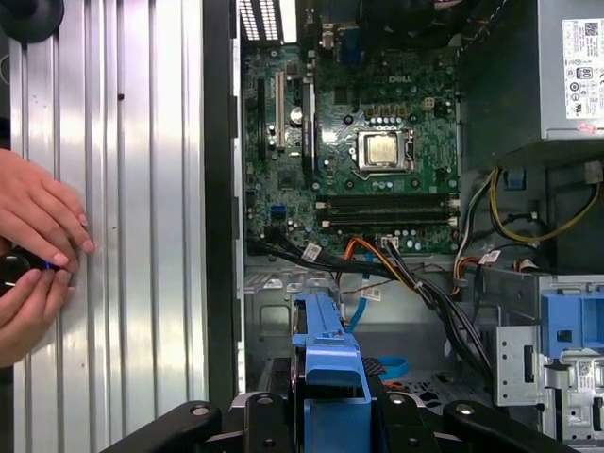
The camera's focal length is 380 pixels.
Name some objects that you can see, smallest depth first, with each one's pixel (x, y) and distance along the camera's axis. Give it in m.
blue plastic drive bracket: [333, 359], 0.120 m
blue plastic drive bracket: [568, 321], 0.274 m
grey power supply: [532, 90], 0.299 m
black cable bundle: [464, 339], 0.340 m
black cable bundle: [403, 25], 0.340 m
computer processor: [377, 151], 0.429 m
green motherboard: [339, 146], 0.434 m
black cable bundle: [478, 236], 0.435 m

